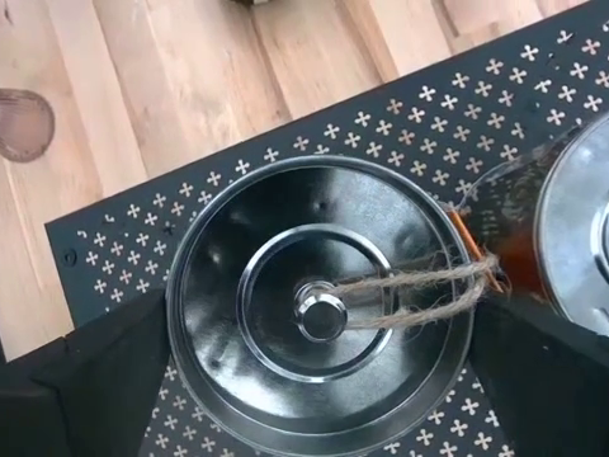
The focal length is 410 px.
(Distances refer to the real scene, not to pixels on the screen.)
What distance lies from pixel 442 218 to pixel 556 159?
0.123ft

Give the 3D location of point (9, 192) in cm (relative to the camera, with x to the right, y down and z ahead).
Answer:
(-28.9, -3.5, 38.2)

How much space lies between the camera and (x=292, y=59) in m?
0.351

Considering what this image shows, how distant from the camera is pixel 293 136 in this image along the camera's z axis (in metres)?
0.209

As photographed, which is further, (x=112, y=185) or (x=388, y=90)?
(x=112, y=185)

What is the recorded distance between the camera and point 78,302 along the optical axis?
0.219 meters

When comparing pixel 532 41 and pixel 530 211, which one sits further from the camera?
pixel 532 41

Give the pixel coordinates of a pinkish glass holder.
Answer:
(4, 121)

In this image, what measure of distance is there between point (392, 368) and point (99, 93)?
0.379 m

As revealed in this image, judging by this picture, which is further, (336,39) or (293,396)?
(336,39)

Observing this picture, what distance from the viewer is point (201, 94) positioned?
1.181 feet

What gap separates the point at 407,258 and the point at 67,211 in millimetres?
365

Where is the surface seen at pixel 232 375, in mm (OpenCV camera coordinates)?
(-19, 39, 107)

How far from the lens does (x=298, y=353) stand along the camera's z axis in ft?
0.351

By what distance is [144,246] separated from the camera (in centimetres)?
21.6

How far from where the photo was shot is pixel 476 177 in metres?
0.201

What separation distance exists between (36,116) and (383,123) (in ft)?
1.107

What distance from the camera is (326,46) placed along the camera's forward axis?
347 mm
